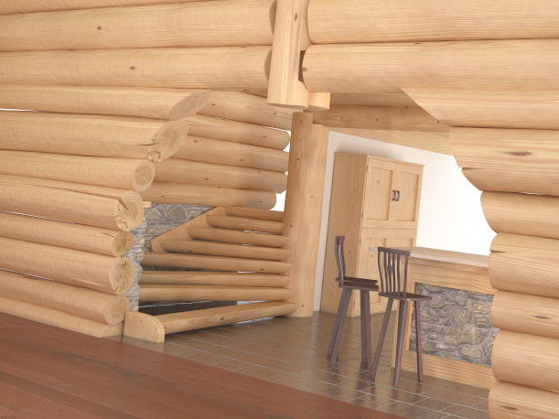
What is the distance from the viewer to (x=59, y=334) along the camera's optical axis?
29.5 feet

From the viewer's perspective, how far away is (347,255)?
39.6ft

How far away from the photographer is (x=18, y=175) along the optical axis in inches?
405

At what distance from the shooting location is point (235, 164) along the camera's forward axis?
1241 cm

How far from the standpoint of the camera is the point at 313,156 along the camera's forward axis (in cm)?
1155

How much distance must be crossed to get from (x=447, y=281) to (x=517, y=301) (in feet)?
7.05

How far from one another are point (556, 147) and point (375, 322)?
6.07 m

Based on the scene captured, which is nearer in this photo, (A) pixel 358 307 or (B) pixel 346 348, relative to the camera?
(B) pixel 346 348

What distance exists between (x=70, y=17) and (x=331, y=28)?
3.68m

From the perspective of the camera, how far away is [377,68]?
23.0 feet

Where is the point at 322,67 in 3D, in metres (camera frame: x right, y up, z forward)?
(0.39, 1.30, 7.37)

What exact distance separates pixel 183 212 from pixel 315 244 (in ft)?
6.35

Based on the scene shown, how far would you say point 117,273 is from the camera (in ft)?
29.6

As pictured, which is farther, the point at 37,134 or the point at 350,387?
the point at 37,134

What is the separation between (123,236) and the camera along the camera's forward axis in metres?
9.12

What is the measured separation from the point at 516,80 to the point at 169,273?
5782 mm

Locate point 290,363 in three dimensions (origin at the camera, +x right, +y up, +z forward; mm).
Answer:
(118, -1601, 8491)

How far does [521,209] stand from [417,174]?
274 inches

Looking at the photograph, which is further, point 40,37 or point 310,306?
point 310,306

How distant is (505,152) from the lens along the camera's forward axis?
6220 mm

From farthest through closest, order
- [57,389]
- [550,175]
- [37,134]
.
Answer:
[37,134] → [57,389] → [550,175]

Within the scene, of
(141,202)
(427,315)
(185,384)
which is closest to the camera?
(185,384)

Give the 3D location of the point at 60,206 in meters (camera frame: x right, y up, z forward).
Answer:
(-2.48, 0.04, 9.44)
